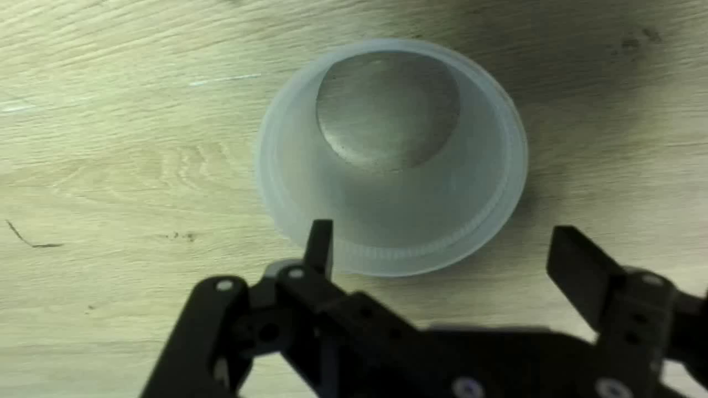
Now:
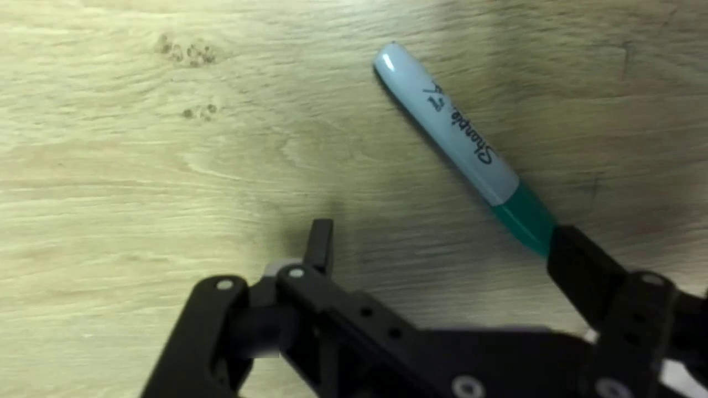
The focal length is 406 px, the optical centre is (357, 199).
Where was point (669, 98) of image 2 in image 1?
out of view
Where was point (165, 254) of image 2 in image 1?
out of view
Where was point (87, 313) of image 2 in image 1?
out of view
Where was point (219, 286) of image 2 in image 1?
on the gripper
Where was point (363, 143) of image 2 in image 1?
out of view
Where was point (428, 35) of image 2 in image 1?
out of view
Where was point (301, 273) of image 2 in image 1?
on the gripper
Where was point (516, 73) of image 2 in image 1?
out of view
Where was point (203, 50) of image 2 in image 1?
out of view
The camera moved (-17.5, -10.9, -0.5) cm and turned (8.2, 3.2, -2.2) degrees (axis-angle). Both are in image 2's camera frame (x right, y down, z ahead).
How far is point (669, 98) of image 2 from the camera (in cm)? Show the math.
Same point in image 1: out of view, so can't triangulate
Estimated depth ~ 18.5 cm
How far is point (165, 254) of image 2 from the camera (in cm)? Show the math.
Same point in image 1: out of view, so can't triangulate
Estimated depth ~ 23.0 cm
